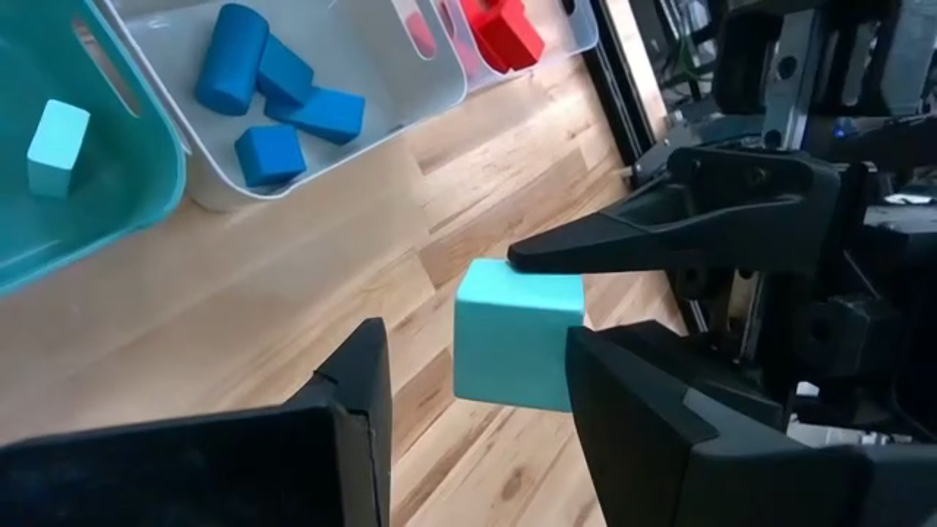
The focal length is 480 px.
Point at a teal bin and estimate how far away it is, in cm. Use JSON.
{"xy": [60, 50], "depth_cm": 23.2}
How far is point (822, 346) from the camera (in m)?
0.150
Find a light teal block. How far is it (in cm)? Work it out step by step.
Position in the image: (519, 309)
Opposite edges: (506, 403), (524, 274)
Span in the image = √((524 − 506)² + (403 − 274)²) = 130 px
Physical span ≈ 3.7 cm
Distance = focal length × physical span / span in the image = 480 × 3.7 / 130 = 13.7 cm
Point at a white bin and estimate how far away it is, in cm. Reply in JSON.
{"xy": [346, 34], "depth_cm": 37.2}
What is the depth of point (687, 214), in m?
0.169
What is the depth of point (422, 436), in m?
0.386
